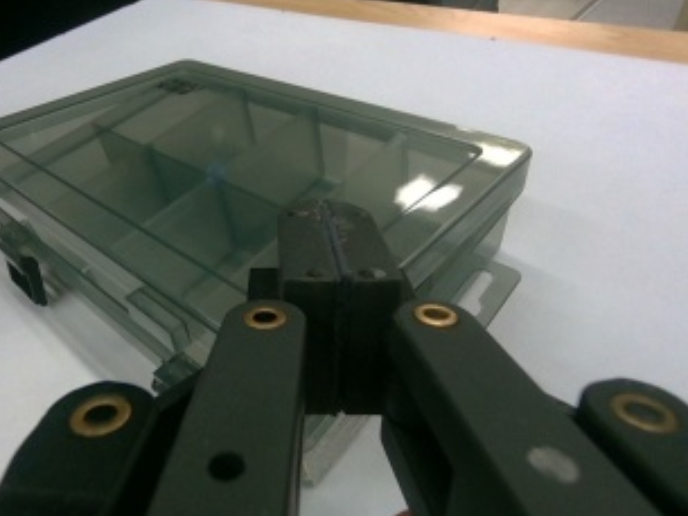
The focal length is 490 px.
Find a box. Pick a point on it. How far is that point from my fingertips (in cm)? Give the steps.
Where the fingertips would meet: at (324, 280), depth ~ 11.2 cm
Box: at (136, 179), depth ~ 22.5 cm
Forward = object depth - fingertip depth = 22.5 - 11.2 = 11.3 cm
Right of the fingertips ~ -7.7 cm
Down from the fingertips ~ -4.0 cm
Total distance = sqrt(forward**2 + right**2 + down**2) = sqrt(11.3**2 + (-7.7)**2 + (-4.0)**2) = 14.2 cm
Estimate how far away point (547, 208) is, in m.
0.22
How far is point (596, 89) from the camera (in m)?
0.28
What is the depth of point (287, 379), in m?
0.06
